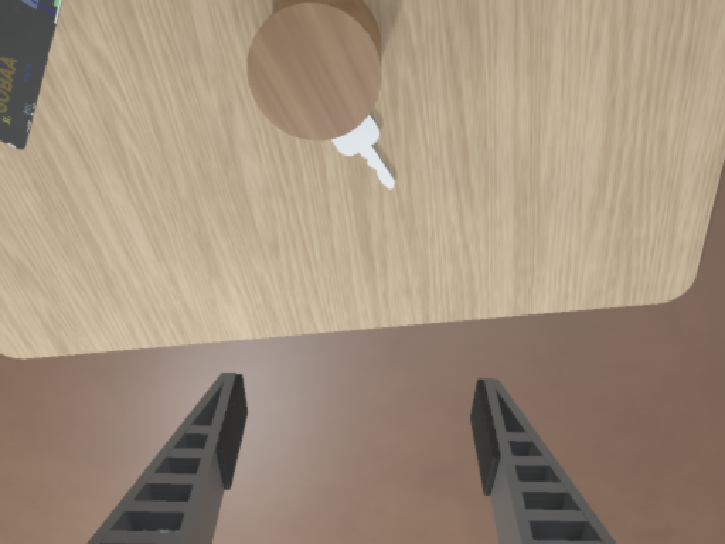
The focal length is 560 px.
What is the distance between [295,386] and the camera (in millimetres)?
386

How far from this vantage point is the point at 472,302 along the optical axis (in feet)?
1.100

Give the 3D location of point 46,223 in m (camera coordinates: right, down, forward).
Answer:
(-0.178, -0.027, 0.313)

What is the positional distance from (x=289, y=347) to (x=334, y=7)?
222 mm

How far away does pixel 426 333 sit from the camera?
0.354 metres

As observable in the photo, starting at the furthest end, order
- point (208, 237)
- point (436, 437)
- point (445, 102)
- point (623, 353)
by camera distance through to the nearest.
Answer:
point (436, 437) > point (623, 353) > point (208, 237) > point (445, 102)

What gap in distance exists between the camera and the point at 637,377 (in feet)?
1.215

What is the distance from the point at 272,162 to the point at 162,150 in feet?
0.186

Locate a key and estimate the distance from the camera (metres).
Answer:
(366, 148), 0.278 metres

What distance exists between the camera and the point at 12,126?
0.280 metres

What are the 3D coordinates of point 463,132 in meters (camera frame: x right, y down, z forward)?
(0.050, -0.069, 0.275)

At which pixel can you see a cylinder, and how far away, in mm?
(316, 67), 214 mm

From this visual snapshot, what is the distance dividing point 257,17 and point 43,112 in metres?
0.120

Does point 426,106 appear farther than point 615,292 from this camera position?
No

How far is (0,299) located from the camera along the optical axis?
1.136 feet

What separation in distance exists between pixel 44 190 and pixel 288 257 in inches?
5.33

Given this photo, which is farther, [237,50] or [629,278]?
[629,278]

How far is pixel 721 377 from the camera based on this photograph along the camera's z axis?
0.368m

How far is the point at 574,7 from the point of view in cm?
24.1
